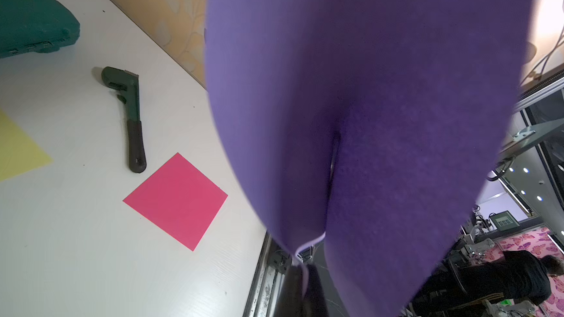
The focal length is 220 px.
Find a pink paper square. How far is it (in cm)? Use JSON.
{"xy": [178, 199], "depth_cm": 43.5}
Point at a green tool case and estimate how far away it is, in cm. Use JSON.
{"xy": [45, 34], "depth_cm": 36.3}
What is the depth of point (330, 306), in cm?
58.6
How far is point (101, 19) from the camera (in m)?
0.51
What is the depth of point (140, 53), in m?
0.54
